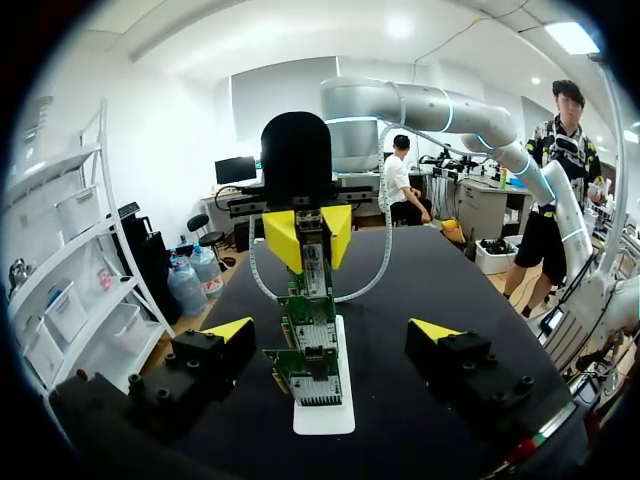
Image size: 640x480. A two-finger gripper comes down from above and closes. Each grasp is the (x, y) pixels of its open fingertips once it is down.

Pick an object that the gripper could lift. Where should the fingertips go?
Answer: [[264, 369], [344, 363]]

